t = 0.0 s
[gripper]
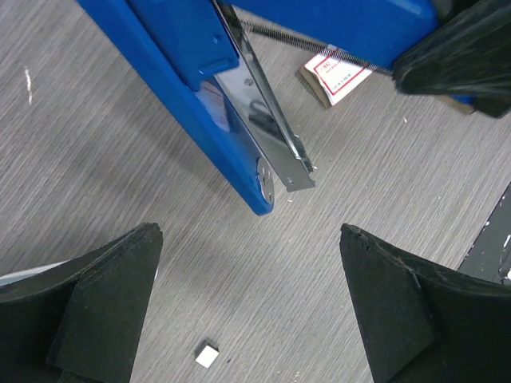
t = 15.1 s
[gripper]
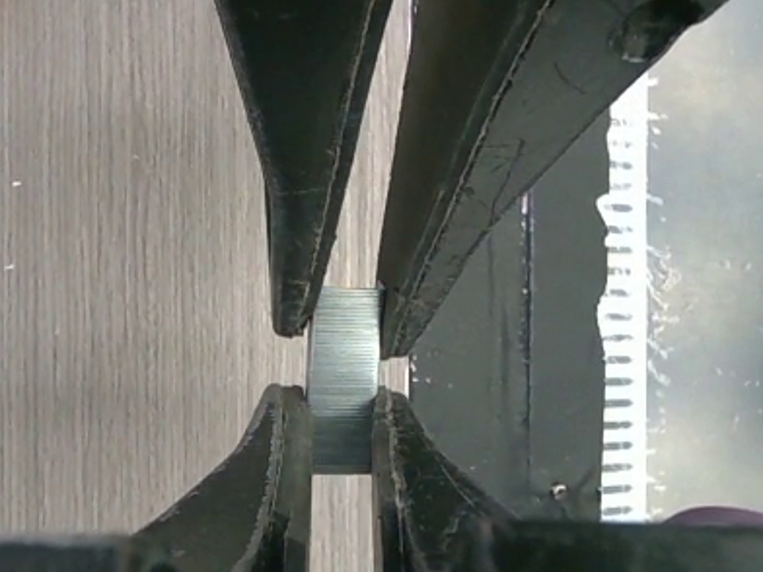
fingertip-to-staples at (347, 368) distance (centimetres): 1.6
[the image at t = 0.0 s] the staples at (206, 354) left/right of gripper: left
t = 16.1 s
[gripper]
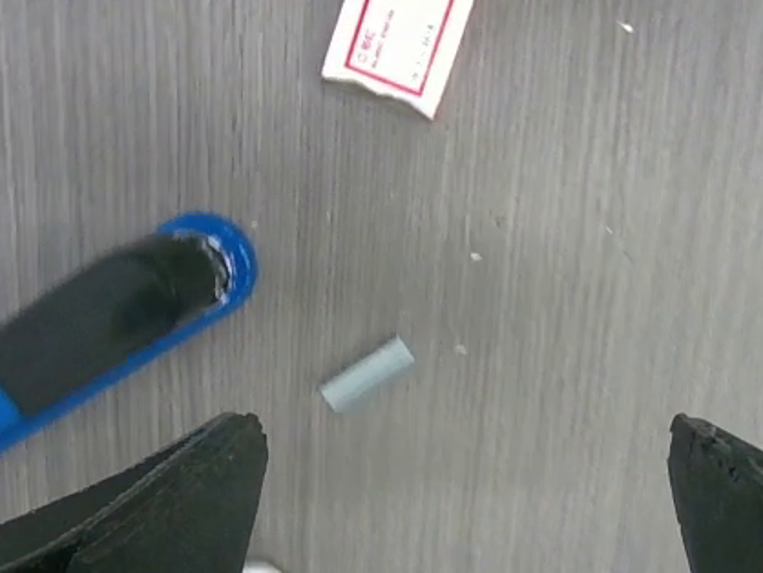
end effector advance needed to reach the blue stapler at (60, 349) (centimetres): 4.4
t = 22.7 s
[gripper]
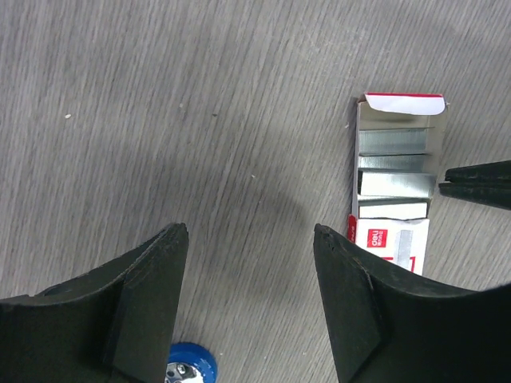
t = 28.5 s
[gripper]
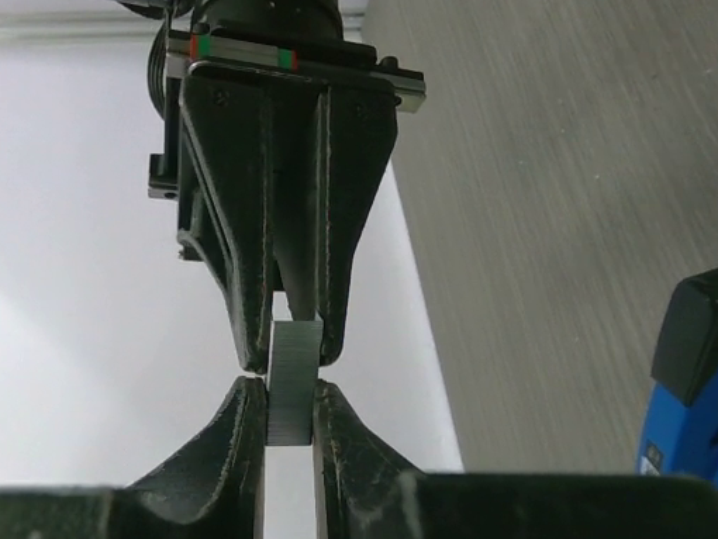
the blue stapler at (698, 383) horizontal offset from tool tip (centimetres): right 18.2
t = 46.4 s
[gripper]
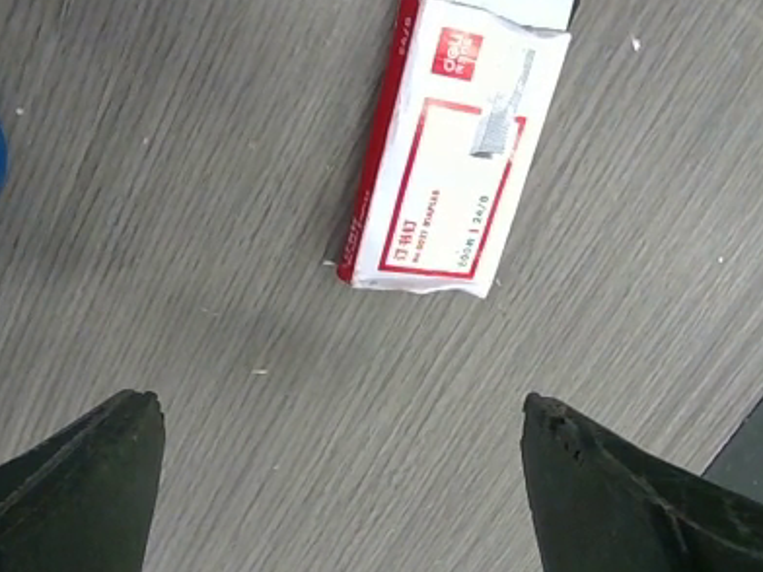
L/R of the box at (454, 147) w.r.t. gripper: right
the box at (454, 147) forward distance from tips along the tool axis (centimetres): 6.1
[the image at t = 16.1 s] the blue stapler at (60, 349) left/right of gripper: left
